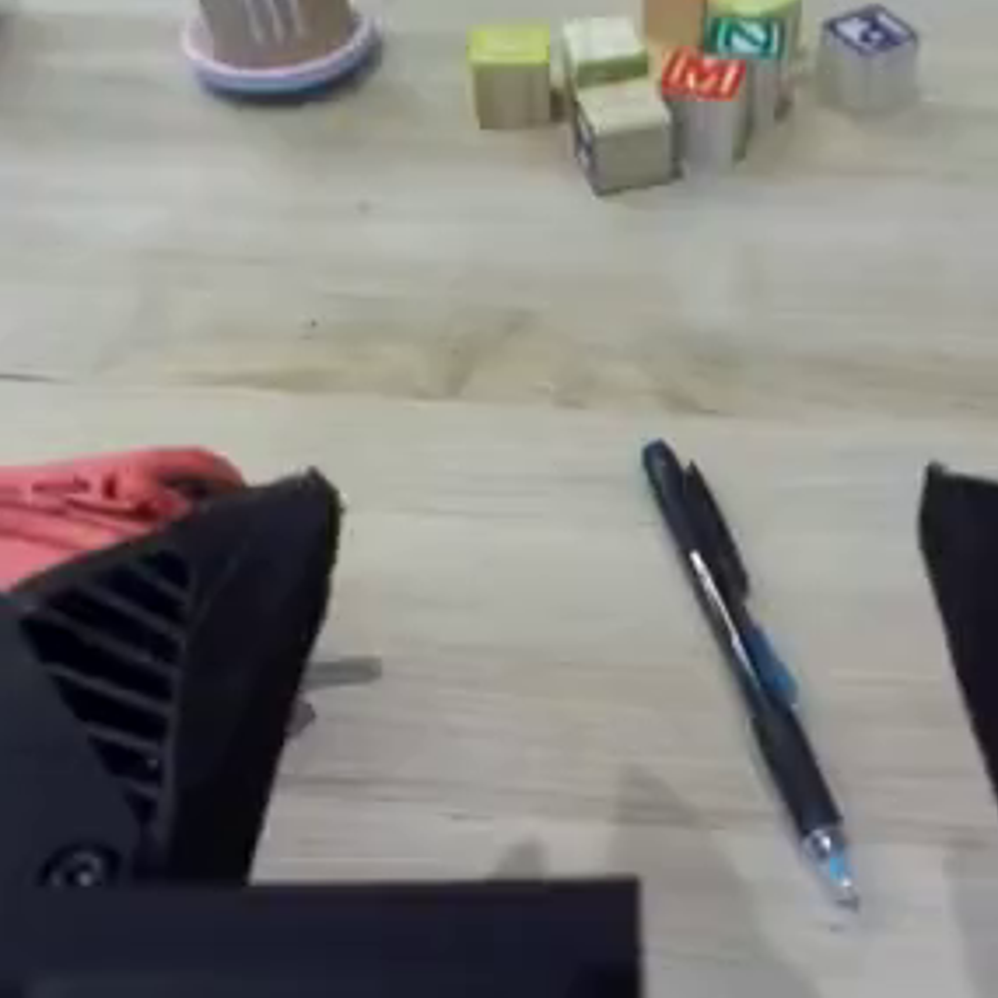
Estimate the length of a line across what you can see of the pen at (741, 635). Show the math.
Real size: about 14.1 cm
Opposite edges: (661, 441), (854, 907)
Size in the image = sqrt((854 - 661)^2 + (907 - 441)^2) = 504 px
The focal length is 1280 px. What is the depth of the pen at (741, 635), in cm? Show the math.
Depth = focal length * real size / size in the image = 1280 * 14.1 / 504 = 35.8 cm
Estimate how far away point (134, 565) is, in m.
0.152
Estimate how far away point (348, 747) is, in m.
0.328
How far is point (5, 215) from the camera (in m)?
0.478
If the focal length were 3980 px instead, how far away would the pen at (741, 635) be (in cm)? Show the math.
Depth = focal length * real size / size in the image = 3980 * 14.1 / 504 = 111.3 cm
